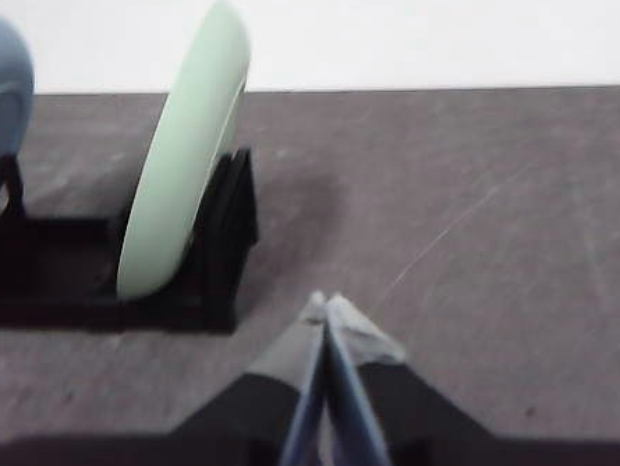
How far apart, point to point, are pixel (x=130, y=350) and the rack at (x=81, y=267) (inches)?
4.1 inches
How far would I have to move to get from pixel (x=241, y=427) to pixel (x=121, y=155) in a straight line (inches)?
23.5 inches
How distant is pixel (x=422, y=89) from pixel (x=378, y=431) (inches)?
29.1 inches
Estimate the distance between the camera and pixel (x=130, y=350). Give it in inches.
15.5 inches
How far is pixel (x=512, y=163) to pixel (x=489, y=295) (inches)?
8.3 inches
Given pixel (x=422, y=89) and the rack at (x=81, y=267), return the one closer to the camera.
The rack at (x=81, y=267)
